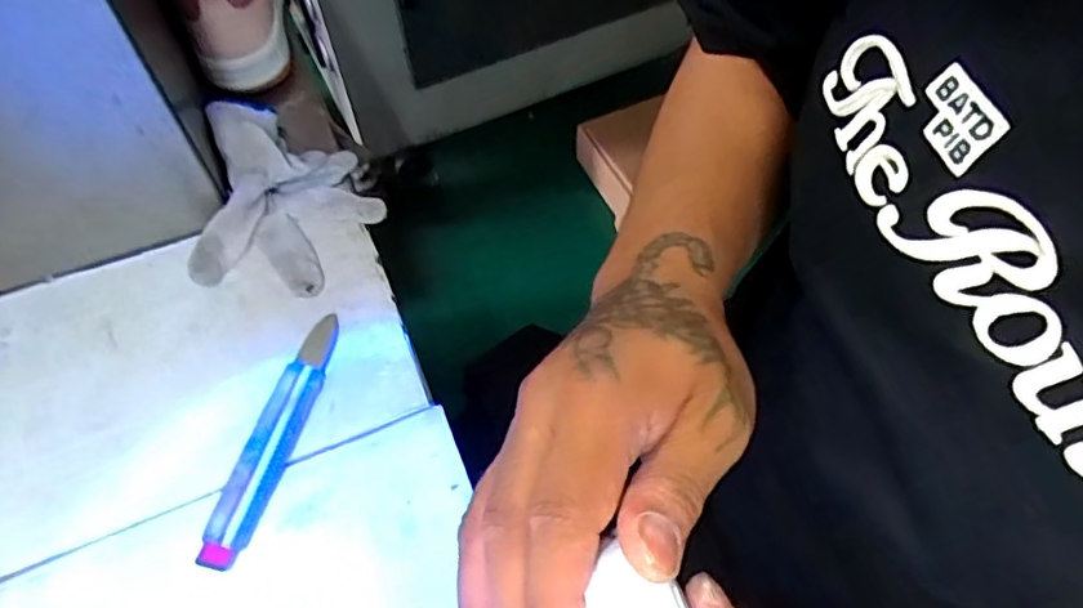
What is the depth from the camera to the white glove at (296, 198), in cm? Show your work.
Edges: (212, 217), (386, 216)
True size parallel to the image plane ~ 12.7 cm
Size in the image = sqrt((386 - 212)**2 + (217 - 216)**2) = 174 px
Focal length ~ 740 px
Depth = focal length * true size / size in the image = 740 * 12.7 / 174 = 54.0 cm
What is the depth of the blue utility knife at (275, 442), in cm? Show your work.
Edges: (335, 314), (208, 568)
True size parallel to the image plane ~ 17.3 cm
Size in the image = sqrt((335 - 208)**2 + (568 - 314)**2) = 284 px
Depth = focal length * true size / size in the image = 740 * 17.3 / 284 = 45.1 cm
